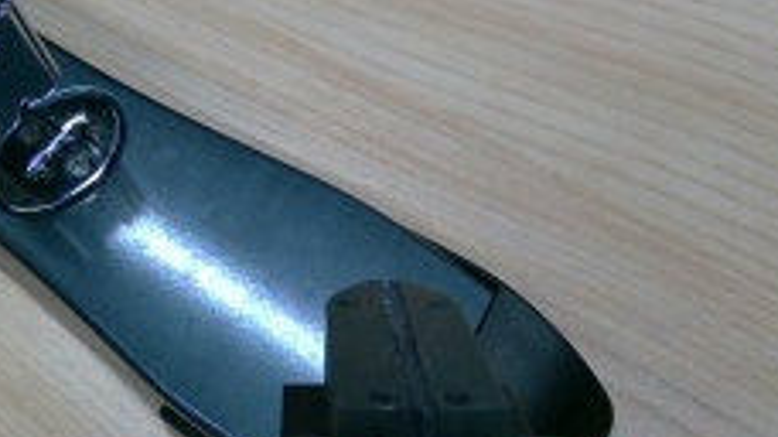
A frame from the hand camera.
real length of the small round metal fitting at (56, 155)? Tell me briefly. Best guess, 1.1 inches.
